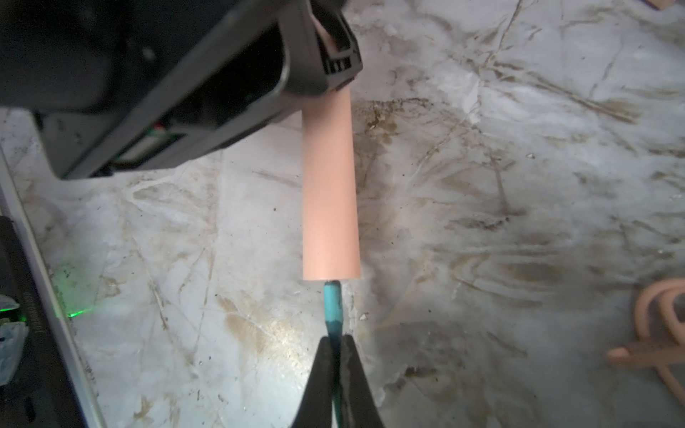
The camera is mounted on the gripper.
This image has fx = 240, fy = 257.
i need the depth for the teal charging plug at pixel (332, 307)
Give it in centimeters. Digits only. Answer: 9.5
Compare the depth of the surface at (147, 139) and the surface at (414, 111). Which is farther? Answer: surface at (414, 111)
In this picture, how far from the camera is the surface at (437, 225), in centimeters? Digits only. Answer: 13.5
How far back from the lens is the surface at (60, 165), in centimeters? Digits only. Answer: 6.9
